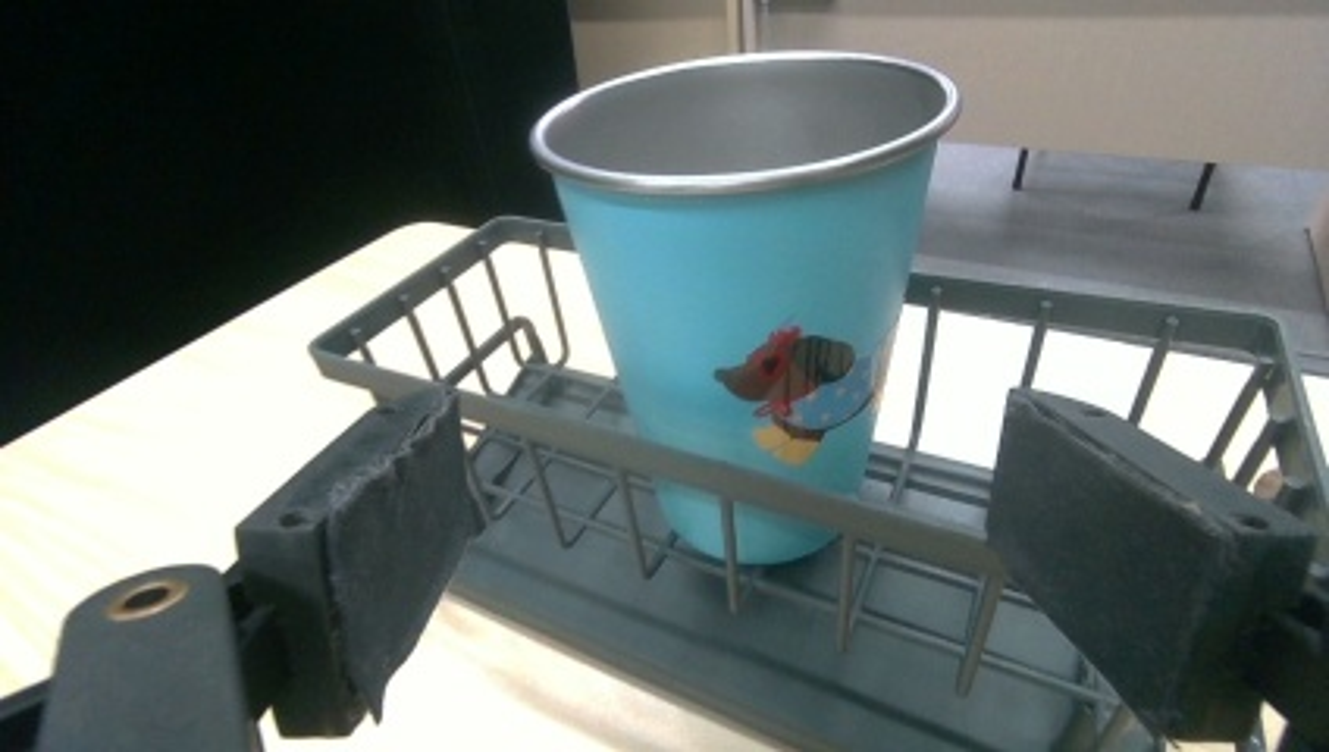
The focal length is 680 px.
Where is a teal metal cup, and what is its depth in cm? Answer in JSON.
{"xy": [800, 211], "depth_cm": 11.6}
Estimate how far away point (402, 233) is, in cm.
51.6
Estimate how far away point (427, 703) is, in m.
0.215
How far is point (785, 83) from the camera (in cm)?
18.2
